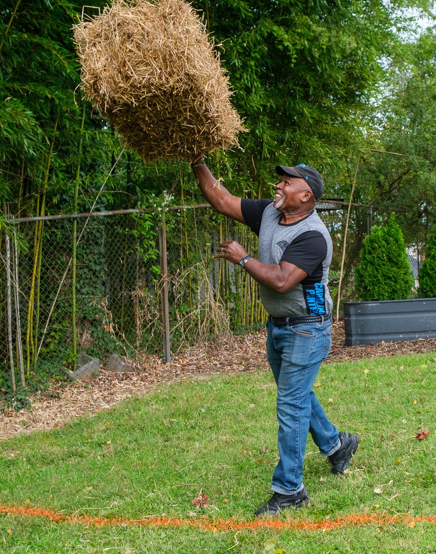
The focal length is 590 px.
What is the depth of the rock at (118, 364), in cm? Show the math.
Edges: (104, 363), (134, 370)
True size: about 37.0 cm
Apparent size = sqrt((134 - 104)^2 + (370 - 363)^2) = 31 px
Depth = focal length * true size / apparent size = 590 * 37.0 / 31 = 704.2 cm
